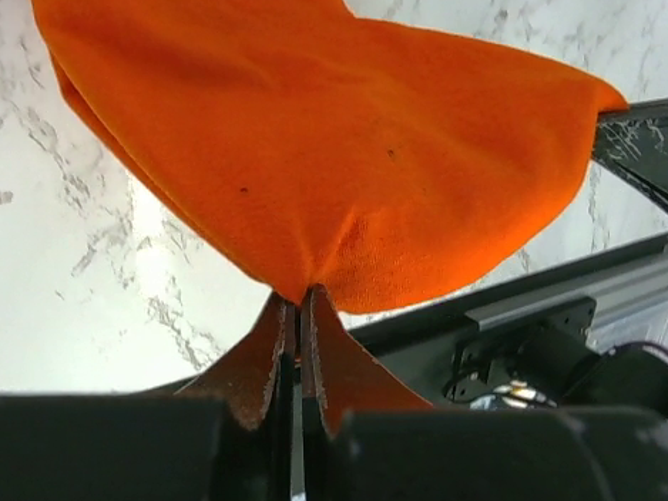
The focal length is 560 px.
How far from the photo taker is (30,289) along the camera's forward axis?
28.7cm

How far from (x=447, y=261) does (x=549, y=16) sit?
1.132 feet

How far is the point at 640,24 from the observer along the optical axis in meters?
0.485

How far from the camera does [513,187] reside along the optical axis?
166 millimetres

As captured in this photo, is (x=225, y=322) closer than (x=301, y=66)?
No

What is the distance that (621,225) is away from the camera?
0.604m

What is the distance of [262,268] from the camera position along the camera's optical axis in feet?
0.441

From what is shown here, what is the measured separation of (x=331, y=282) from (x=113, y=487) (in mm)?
111

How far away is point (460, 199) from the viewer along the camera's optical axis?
0.159 m

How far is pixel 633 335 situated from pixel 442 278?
66.6cm

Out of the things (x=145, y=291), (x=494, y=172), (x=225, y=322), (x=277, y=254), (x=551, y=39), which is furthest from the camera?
(x=551, y=39)

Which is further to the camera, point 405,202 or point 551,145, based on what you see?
point 551,145

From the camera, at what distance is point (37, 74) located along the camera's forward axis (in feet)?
0.817

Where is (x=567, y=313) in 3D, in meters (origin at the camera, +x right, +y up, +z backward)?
(0.240, -0.065, -0.589)

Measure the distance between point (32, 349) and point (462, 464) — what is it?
0.322m

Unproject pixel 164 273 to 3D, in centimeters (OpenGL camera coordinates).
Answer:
(-10.1, -1.4, -32.7)

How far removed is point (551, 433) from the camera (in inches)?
1.33
